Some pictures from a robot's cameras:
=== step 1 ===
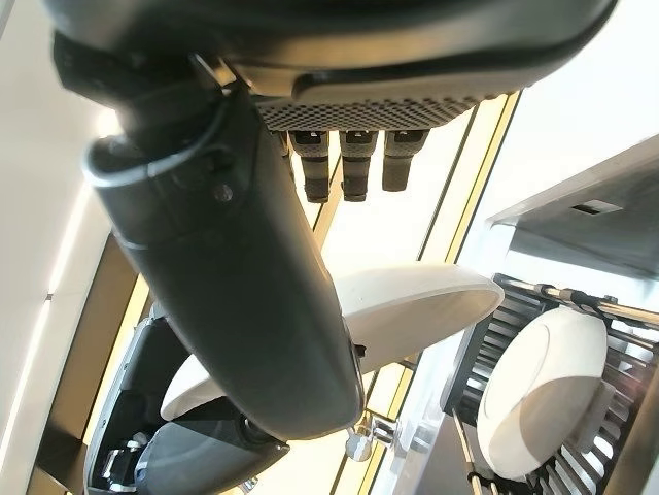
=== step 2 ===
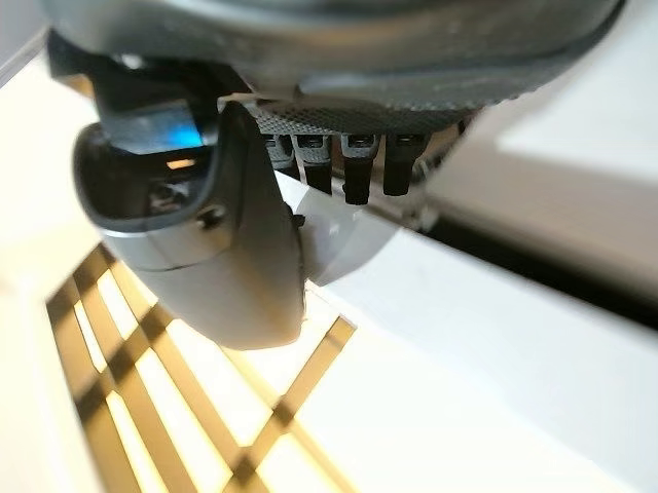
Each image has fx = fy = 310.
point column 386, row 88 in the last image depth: 62 mm.
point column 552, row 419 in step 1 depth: 264 mm.
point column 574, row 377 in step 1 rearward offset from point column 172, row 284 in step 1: 204 mm.
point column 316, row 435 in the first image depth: 103 mm.
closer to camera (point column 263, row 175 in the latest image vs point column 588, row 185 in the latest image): Point column 263, row 175 in the latest image.
